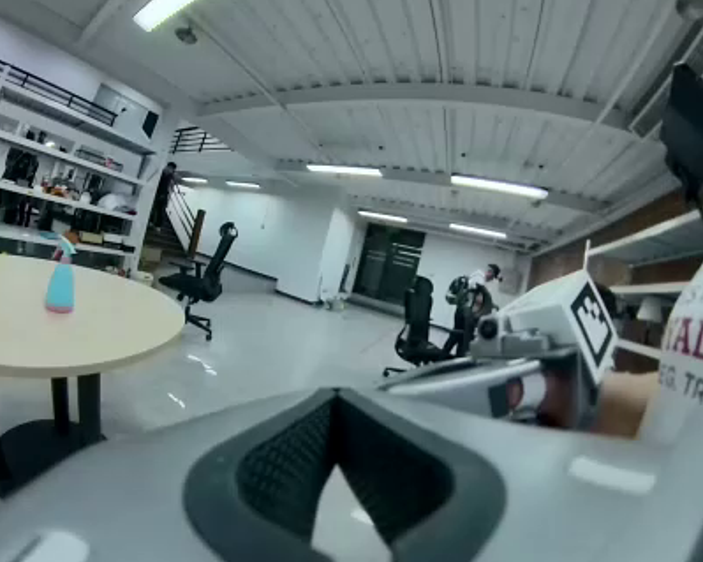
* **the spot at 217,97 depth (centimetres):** 282.2
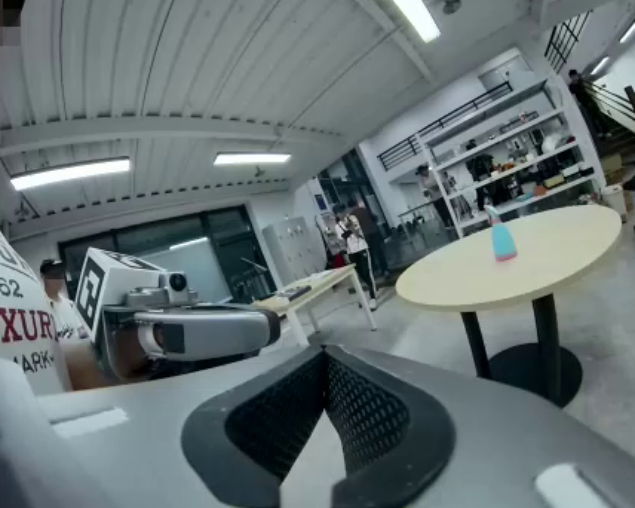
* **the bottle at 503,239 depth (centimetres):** 64.4
